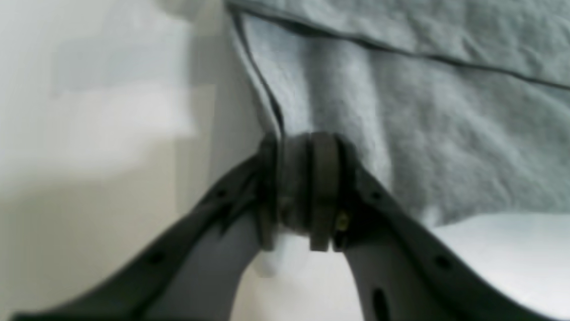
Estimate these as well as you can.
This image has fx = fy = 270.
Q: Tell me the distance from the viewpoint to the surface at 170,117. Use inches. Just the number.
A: 5.1
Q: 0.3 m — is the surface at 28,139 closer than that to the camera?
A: Yep.
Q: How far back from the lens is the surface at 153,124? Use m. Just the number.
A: 0.129
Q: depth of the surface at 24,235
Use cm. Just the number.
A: 11.6
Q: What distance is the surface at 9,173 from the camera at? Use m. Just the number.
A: 0.121
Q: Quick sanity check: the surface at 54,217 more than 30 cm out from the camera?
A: Nope.
